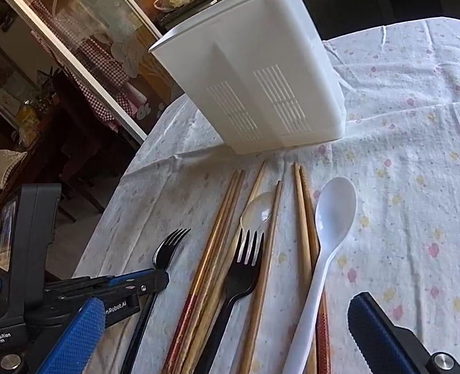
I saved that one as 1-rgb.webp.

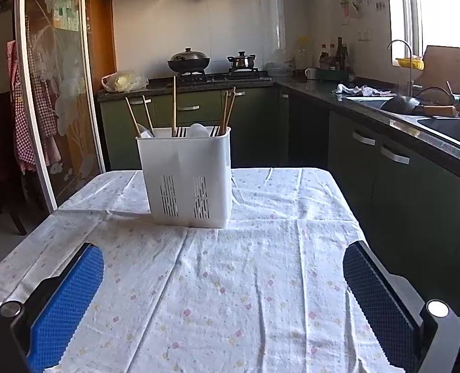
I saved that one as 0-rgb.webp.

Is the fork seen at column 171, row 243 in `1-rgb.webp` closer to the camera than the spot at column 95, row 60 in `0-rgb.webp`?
Yes.

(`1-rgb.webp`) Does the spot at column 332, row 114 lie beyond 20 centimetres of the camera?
Yes.

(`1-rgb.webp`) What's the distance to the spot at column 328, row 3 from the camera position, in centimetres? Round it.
149 centimetres.

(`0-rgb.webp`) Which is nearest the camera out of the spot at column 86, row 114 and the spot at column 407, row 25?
The spot at column 407, row 25.

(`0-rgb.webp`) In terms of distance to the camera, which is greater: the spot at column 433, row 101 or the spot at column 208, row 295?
The spot at column 433, row 101.

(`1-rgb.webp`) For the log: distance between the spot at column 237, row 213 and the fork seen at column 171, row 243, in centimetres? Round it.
8 centimetres.

